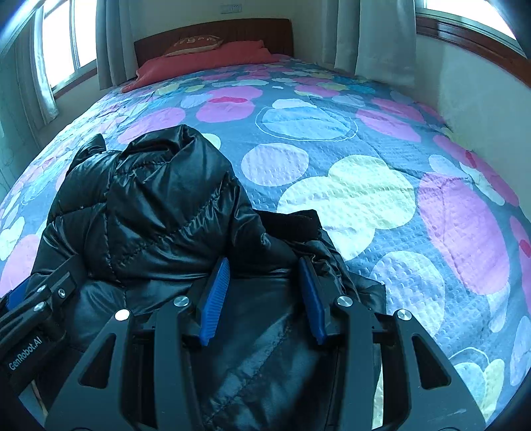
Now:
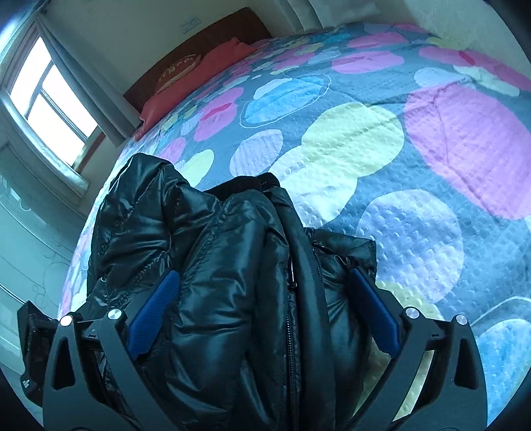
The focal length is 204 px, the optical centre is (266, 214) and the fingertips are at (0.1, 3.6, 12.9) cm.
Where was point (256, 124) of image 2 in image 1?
[277, 133]
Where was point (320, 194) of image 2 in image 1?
[341, 232]
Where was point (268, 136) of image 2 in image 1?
[293, 152]
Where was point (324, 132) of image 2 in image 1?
[350, 174]
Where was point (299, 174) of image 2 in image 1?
[322, 204]
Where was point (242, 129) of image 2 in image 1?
[259, 131]
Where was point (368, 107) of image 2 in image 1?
[390, 169]
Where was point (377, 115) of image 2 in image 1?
[398, 180]
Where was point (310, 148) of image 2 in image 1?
[336, 183]
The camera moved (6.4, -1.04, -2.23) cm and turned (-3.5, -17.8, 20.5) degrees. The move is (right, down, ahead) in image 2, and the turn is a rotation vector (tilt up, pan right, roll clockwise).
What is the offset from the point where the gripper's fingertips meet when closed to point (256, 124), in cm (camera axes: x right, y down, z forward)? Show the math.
In image 1: (277, 133)
Lens distortion: small
Without the rotation = (277, 133) rotated by (3.5, 17.8, -20.5) degrees = (309, 104)
Parallax in x = 309 − 256 = 53 px
Pixels from centre = 309 − 266 = 43 px
Depth = (focal length × move right − pixels from centre × move ahead) / parallax = (204 × 6.4 − 43 × (-2.23)) / 53 = (1305.6 − (-95.89)) / 53 = 1401.49 / 53 = 26.4 cm
Right of the camera ≈ -1.3 cm
Down from the camera ≈ -12.6 cm
From the fingertips = (right, down, depth) − fingertips = (-1.3, -12.6, 26.4) − (0.1, 3.6, 12.9) = (-1.4, -16.2, 13.5) cm
If I closed now, would that point be between the fingertips? no
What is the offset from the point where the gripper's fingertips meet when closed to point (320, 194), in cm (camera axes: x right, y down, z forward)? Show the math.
In image 1: (341, 232)
Lens distortion: small
Without the rotation = (341, 232) rotated by (3.5, 17.8, -20.5) degrees = (424, 176)
Parallax in x = 424 − 320 = 104 px
Pixels from centre = 424 − 266 = 158 px
Depth = (focal length × move right − pixels from centre × move ahead) / parallax = (204 × 6.4 − 158 × (-2.23)) / 104 = (1305.6 − (-352.34)) / 104 = 1657.94 / 104 = 15.9 cm
Right of the camera = (x − centre x) × depth / focal length = (320 − 266) × 15.9 / 204 = 4.2 cm
Down from the camera = (y − centre y) × depth / focal length = (194 − 214) × 15.9 / 204 = -1.6 cm
From the fingertips = (right, down, depth) − fingertips = (4.2, -1.6, 15.9) − (0.1, 3.6, 12.9) = (4.1, -5.2, 3.0) cm
If I closed now, would that point be between the fingertips? no
